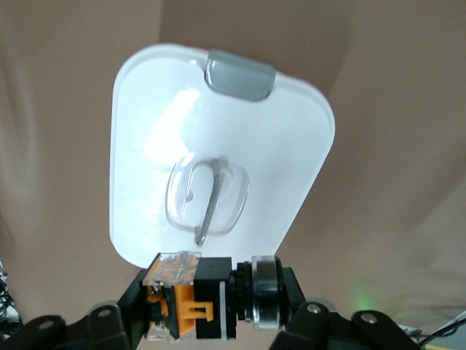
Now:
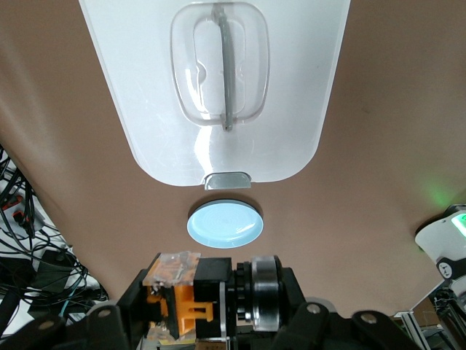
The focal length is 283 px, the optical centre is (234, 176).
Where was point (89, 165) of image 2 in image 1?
[60, 209]
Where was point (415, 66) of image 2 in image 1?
[361, 209]
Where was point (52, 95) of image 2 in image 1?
[51, 146]
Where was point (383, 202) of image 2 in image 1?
hidden
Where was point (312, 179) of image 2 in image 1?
hidden
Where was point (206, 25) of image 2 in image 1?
[204, 169]
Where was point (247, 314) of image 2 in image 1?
moved
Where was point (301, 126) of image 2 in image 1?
[258, 249]
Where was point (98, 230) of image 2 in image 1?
[43, 267]
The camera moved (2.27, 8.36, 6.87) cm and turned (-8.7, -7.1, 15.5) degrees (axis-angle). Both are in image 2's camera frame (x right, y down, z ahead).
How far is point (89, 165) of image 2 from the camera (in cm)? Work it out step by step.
In image 1: (60, 209)
Lens distortion: small
Without the rotation = (60, 209) rotated by (8.7, 7.1, -15.5) degrees = (115, 203)
Shift in y = 203 - 165 = 38 px
Pixels from centre = 203 - 176 = 27 px
Depth = (focal length × move down - pixels from centre × move ahead) / shift = (283 × 8.36 - 27 × 6.87) / 38 = (2365.88 - 185.49) / 38 = 2180.39 / 38 = 57.4 cm
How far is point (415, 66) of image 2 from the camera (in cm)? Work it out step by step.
In image 1: (361, 209)
Lens distortion: small
Without the rotation = (361, 209) rotated by (8.7, 7.1, -15.5) degrees = (405, 125)
Shift in y = 125 - 66 = 59 px
Pixels from centre = 125 - 176 = -51 px
Depth = (focal length × move down - pixels from centre × move ahead) / shift = (283 × 8.36 - (-51) × 6.87) / 59 = (2365.88 - (-350.37)) / 59 = 2716.25 / 59 = 46.0 cm
